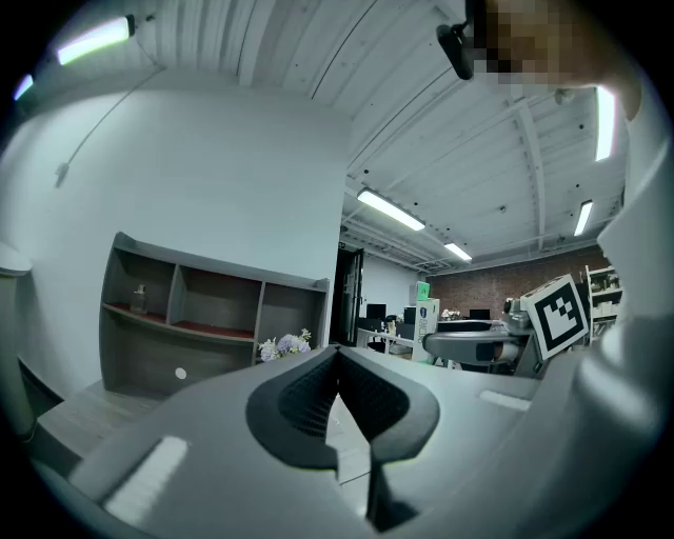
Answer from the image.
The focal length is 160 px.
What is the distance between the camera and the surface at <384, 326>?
around 295.2 cm
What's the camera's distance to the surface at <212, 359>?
around 48.3 cm
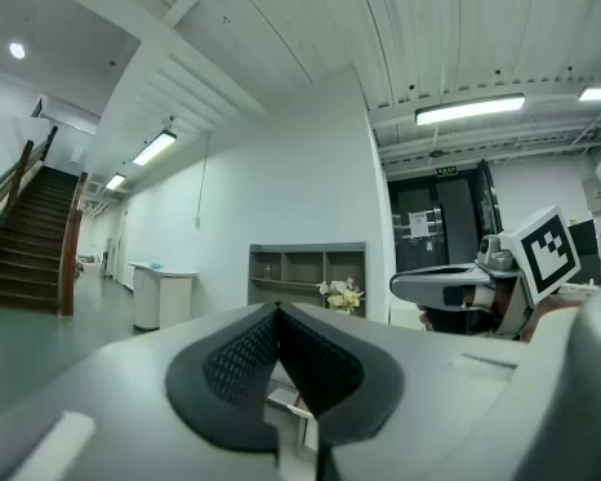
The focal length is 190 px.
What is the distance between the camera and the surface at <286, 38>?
around 102.8 cm
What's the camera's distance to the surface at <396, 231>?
around 344.9 cm
